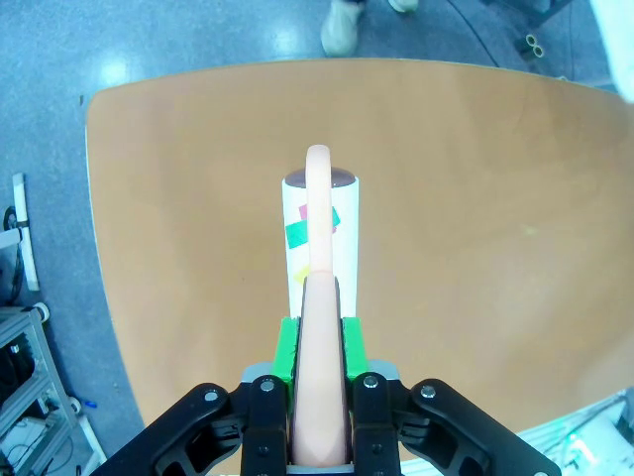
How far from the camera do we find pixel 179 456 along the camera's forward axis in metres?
0.087

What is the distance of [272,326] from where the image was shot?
44.3 centimetres

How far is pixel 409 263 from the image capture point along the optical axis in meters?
0.437

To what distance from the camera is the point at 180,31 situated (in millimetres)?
1060

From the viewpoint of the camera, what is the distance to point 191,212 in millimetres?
407

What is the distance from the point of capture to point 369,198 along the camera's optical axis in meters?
0.417

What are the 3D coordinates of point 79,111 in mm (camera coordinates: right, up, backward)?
(-892, 499, -1090)

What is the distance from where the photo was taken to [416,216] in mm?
425

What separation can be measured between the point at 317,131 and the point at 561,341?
50.4 centimetres

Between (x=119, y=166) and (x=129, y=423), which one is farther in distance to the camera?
(x=129, y=423)

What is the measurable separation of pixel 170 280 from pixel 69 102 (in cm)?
116.5

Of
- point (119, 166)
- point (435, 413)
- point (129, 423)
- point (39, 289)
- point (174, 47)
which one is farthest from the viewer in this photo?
point (129, 423)

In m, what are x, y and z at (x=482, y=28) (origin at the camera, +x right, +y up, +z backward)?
(0.648, 0.834, -1.112)

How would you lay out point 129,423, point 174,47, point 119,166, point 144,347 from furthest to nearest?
point 129,423
point 174,47
point 144,347
point 119,166

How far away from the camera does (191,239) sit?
16.30 inches

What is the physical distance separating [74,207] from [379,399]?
4.715 ft

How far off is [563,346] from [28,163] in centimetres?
178.3

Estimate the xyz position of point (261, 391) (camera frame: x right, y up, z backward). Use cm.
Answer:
(-1.7, -4.6, -10.6)

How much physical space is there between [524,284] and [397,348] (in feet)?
0.678

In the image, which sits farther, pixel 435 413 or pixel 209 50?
pixel 209 50

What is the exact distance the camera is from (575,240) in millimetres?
447

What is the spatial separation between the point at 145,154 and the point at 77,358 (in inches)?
54.80
